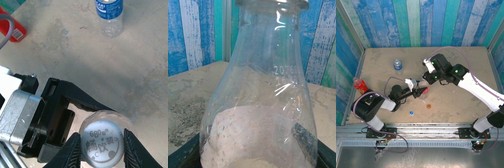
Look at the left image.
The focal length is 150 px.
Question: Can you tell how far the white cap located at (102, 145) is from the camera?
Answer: approx. 3.6 inches

